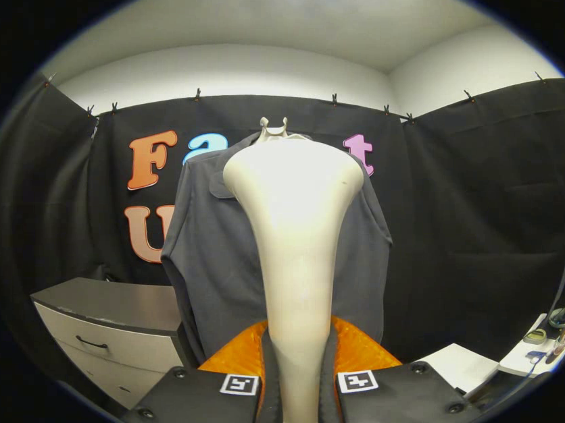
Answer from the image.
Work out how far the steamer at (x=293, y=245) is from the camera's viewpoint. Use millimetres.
The steamer at (x=293, y=245) is at a depth of 112 millimetres.
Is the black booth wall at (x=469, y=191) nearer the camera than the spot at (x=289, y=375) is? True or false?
False
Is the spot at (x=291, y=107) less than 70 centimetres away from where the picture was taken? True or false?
False
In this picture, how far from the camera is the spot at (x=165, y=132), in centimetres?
The spot at (x=165, y=132) appears at a camera distance of 102.5 centimetres.
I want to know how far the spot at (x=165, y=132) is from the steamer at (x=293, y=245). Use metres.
As the crow flies, the spot at (x=165, y=132) to the steamer at (x=293, y=245) is 1.241 metres.
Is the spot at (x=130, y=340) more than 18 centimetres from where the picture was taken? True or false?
True
